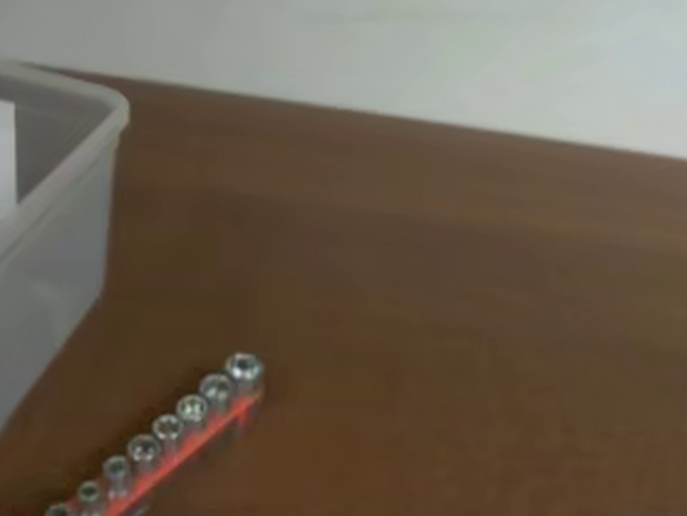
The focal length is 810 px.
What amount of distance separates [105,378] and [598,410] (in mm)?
222

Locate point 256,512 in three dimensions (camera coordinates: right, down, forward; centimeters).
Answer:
(-3.2, 9.3, 29.9)

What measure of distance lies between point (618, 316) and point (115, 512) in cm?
28.3

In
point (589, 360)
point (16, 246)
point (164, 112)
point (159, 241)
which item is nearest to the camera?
point (16, 246)

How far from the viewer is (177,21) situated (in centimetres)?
58.8

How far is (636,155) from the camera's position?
63.1cm

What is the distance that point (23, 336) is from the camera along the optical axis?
307mm

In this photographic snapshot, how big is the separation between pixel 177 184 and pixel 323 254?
106 mm

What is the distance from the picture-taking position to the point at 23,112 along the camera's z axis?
13.93 inches

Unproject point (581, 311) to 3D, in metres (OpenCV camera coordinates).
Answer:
(0.131, 0.029, 0.438)

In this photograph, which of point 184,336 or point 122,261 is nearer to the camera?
point 184,336

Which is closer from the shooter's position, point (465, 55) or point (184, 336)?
point (184, 336)

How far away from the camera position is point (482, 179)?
0.55 m

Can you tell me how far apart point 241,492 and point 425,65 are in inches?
15.36

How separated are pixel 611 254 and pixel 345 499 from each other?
10.51 inches

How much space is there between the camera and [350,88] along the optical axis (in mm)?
614

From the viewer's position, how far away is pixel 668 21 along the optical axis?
581 mm

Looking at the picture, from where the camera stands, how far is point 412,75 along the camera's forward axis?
1.990 feet

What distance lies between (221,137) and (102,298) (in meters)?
0.19

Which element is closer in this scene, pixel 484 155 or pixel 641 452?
pixel 641 452

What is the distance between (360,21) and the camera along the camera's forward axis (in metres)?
0.58

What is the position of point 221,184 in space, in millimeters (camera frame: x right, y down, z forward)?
(-74, -45, 497)

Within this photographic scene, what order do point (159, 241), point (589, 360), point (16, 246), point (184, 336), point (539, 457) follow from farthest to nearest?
point (159, 241), point (589, 360), point (184, 336), point (539, 457), point (16, 246)
